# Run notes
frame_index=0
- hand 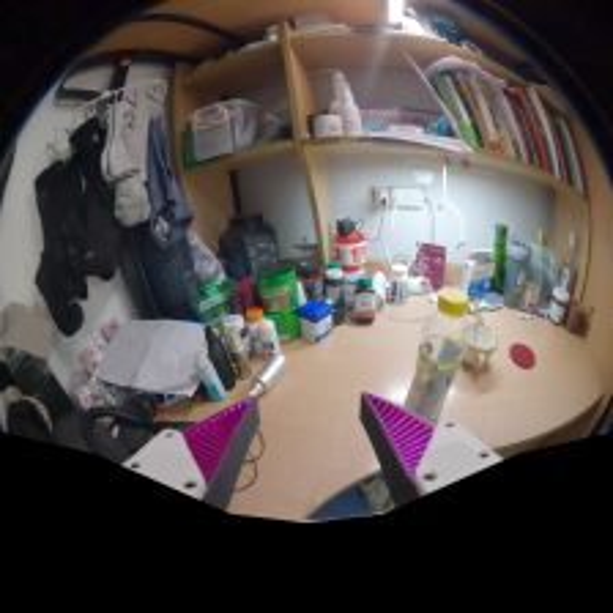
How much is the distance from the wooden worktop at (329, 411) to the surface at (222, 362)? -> 226 mm
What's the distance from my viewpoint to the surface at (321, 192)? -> 644 mm
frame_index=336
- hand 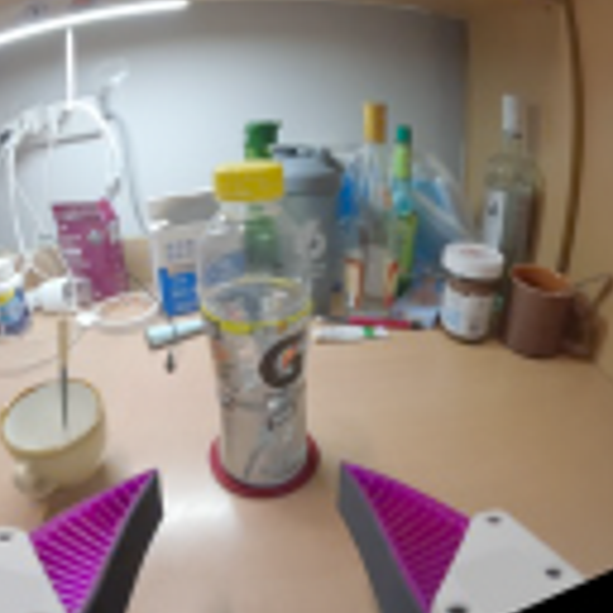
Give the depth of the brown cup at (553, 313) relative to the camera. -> 456 mm
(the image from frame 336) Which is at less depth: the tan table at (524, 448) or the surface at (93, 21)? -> The tan table at (524, 448)
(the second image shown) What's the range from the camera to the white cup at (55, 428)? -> 311 mm
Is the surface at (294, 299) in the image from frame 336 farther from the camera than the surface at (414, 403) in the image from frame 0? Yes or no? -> No
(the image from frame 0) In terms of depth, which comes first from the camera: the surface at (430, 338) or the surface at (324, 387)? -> The surface at (430, 338)
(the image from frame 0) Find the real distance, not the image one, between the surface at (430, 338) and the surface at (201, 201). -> 752 mm
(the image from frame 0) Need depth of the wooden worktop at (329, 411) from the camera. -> 402 mm
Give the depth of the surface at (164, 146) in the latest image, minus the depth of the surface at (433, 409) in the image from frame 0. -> 399 mm
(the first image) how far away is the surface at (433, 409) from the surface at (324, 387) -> 219 mm
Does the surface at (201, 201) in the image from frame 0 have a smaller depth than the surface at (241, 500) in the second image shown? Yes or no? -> No
